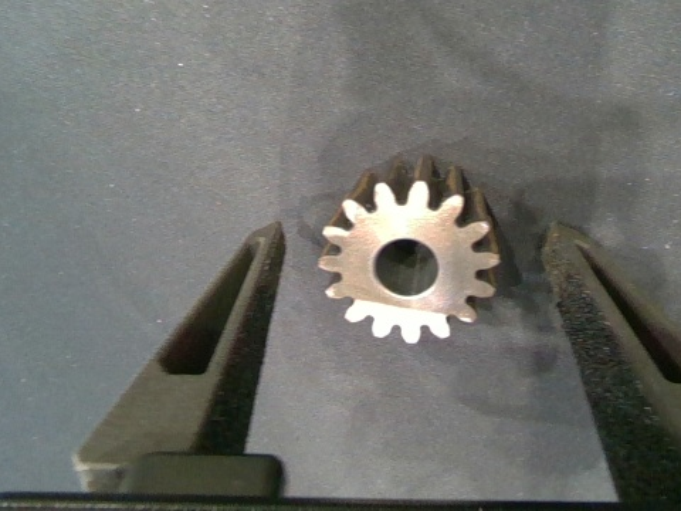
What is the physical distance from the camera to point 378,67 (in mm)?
111

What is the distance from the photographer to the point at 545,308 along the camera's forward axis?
13.1 centimetres

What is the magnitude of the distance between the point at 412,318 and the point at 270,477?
60mm

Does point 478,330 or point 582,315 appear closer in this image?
point 582,315

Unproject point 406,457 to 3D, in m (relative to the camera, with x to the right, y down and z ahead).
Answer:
(0.025, 0.076, 0.170)

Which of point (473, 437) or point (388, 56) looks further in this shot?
point (473, 437)

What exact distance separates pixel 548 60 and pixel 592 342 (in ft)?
0.21

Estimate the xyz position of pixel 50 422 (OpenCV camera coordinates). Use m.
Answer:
(-0.120, 0.070, 0.200)

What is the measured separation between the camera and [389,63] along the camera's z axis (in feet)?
0.36

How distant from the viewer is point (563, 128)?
0.356ft

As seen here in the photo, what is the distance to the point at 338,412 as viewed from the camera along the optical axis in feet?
0.55

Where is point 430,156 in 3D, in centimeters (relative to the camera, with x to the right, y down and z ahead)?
(2.3, -2.5, 11.8)

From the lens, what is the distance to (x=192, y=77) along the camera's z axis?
0.400ft

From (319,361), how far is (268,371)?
0.02 m

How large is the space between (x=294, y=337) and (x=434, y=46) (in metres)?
0.10

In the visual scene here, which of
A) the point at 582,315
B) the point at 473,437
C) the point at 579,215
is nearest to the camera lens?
the point at 582,315

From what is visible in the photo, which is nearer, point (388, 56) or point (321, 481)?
point (388, 56)

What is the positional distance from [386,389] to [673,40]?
126mm

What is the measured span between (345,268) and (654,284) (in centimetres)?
8.7

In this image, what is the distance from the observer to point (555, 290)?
0.11m

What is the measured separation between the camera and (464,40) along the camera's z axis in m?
0.10

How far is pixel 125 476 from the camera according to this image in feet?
0.21

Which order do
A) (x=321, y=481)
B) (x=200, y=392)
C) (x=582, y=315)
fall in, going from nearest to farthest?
1. (x=200, y=392)
2. (x=582, y=315)
3. (x=321, y=481)
